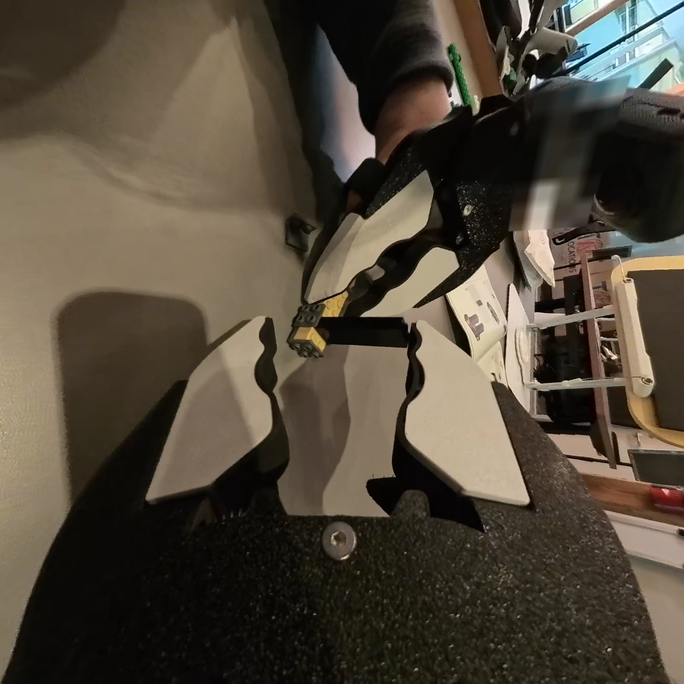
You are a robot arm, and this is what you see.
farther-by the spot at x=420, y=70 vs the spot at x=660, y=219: 6.7 centimetres
